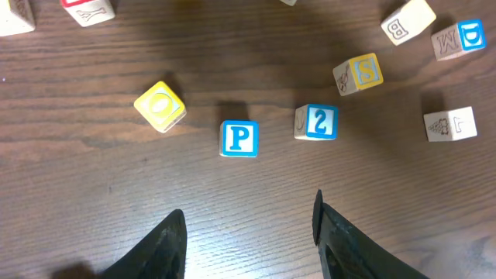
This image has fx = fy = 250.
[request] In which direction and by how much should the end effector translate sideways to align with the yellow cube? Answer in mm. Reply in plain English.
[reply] 69 mm to the left or so.
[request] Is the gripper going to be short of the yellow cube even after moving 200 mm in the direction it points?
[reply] no
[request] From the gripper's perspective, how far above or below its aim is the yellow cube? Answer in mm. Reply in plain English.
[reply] Jog 12 mm up.
